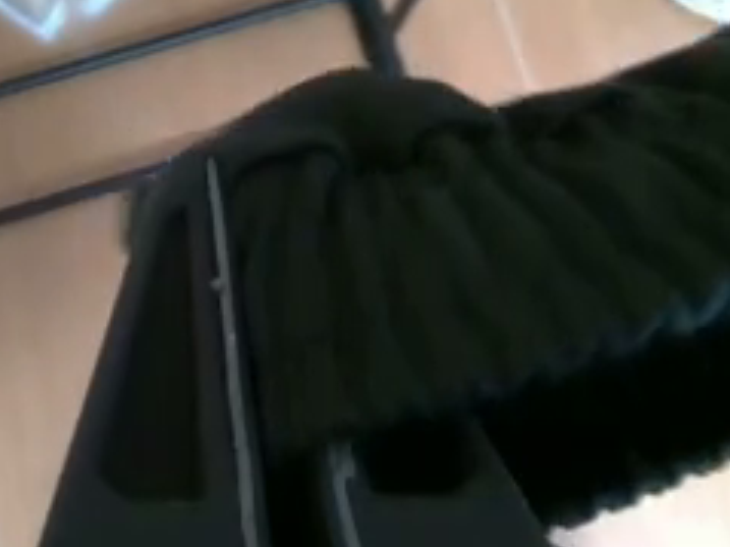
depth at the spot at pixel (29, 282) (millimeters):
1237
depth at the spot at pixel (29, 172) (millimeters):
1254
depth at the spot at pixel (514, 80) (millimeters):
1386
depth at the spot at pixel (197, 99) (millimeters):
1307
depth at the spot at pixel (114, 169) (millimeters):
1275
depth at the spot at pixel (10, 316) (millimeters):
1228
